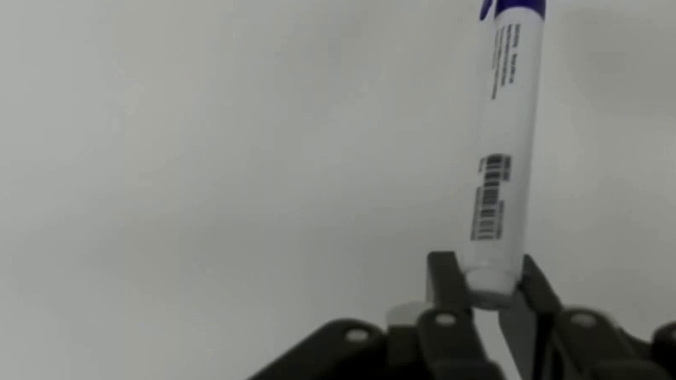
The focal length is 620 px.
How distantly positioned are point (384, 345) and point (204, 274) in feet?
0.708

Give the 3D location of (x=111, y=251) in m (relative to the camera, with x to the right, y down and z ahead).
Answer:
(-0.116, 0.032, 0.325)

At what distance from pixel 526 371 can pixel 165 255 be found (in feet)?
0.732

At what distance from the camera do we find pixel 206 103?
0.297m

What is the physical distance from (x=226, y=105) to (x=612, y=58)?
0.174m

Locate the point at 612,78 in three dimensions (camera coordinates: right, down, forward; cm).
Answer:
(11.9, -4.8, 26.6)

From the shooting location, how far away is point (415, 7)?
0.893ft

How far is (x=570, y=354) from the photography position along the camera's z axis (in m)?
0.113

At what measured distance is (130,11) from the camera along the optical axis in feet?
0.959

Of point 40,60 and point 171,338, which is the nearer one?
point 40,60

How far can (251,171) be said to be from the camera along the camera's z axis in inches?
11.91

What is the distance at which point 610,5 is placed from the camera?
0.851 feet

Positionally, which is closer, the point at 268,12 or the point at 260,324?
the point at 268,12

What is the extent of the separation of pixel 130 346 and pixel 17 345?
66 millimetres

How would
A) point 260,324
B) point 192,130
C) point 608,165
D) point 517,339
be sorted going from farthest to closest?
point 260,324 → point 192,130 → point 608,165 → point 517,339

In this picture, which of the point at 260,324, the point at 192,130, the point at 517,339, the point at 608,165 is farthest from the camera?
the point at 260,324

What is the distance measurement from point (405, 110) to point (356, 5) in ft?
0.165

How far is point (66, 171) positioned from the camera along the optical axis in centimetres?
31.8

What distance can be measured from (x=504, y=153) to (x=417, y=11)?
0.414 feet

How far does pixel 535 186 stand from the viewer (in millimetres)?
282

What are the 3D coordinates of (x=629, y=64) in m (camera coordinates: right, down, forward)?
(0.125, -0.054, 0.264)

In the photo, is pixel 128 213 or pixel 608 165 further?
pixel 128 213

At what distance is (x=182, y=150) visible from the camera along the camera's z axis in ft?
1.002
